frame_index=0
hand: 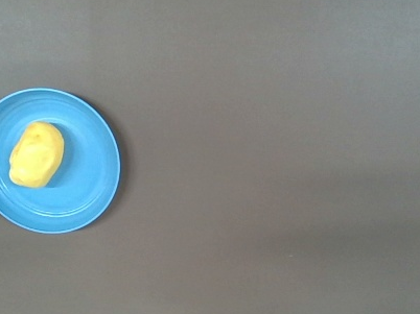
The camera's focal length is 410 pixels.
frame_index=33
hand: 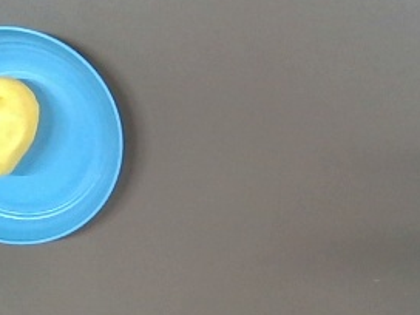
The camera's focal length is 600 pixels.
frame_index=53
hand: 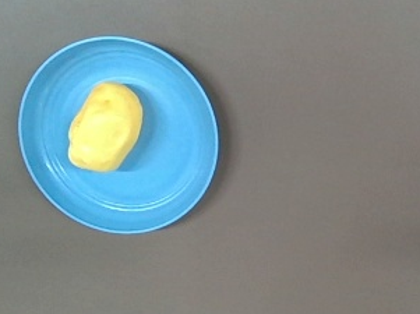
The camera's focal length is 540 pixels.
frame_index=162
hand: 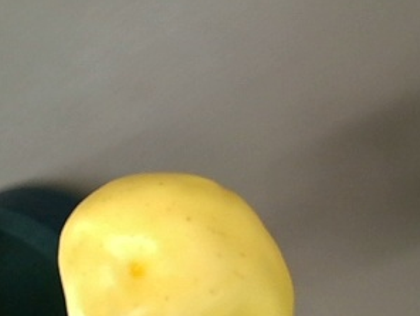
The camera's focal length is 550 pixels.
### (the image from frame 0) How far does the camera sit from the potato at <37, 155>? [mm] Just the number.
495

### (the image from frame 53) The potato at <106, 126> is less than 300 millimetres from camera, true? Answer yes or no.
No

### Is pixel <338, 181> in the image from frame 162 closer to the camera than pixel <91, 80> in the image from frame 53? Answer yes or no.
Yes

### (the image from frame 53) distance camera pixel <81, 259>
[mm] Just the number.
617

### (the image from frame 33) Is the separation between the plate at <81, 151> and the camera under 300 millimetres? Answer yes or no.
No

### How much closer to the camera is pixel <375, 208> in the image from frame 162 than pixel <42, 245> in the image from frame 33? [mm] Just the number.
211

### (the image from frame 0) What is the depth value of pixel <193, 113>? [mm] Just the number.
547

